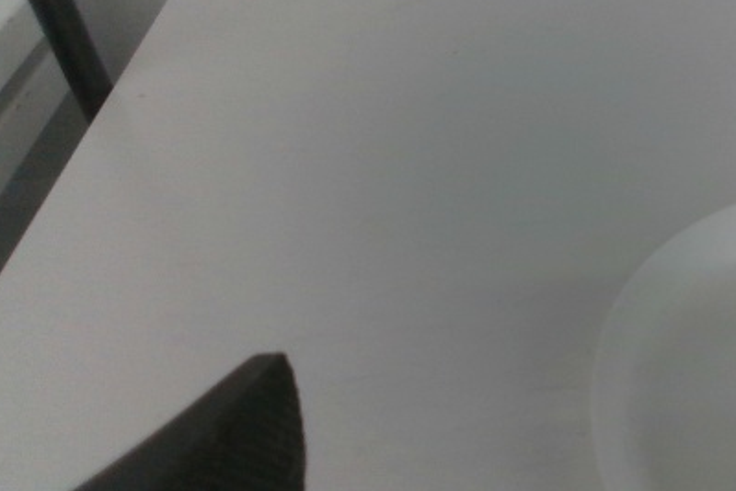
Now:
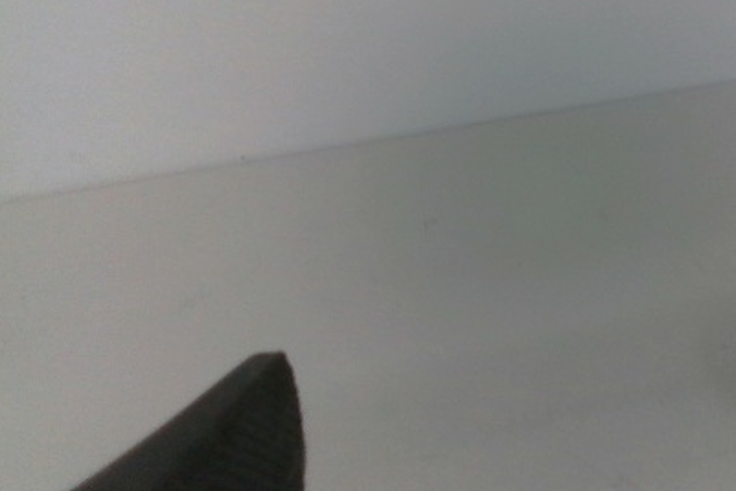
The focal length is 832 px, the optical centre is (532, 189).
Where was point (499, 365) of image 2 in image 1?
out of view
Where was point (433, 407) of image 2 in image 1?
[662, 111]
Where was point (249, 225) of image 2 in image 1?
out of view
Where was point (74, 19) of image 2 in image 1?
out of view
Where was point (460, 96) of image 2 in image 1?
out of view
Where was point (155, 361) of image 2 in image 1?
[380, 47]
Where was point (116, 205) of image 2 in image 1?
out of view
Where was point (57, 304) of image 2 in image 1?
out of view
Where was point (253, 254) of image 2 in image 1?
out of view
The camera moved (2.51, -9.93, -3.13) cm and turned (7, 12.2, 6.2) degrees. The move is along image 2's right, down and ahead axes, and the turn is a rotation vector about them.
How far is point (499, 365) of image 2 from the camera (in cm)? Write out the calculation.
Same point in image 1: out of view, so can't triangulate
Estimated depth ≈ 43.7 cm
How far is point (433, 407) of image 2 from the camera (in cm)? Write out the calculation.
Same point in image 1: (662, 111)
Lens distortion: small
With the camera's turn undone = (662, 111) rotated by (-7, -12.2, -6.2) degrees = (480, 209)
Shift in y = 209 − 407 = -198 px
Pixels from centre = 209 − 189 = 20 px
Depth = (focal length × move down − pixels from centre × move ahead) / shift = (832 × (-9.93) − 20 × (-3.13)) / (-198) = (-8261.76 − (-62.6)) / (-198) = -8199.16 / (-198) = 41.4 cm
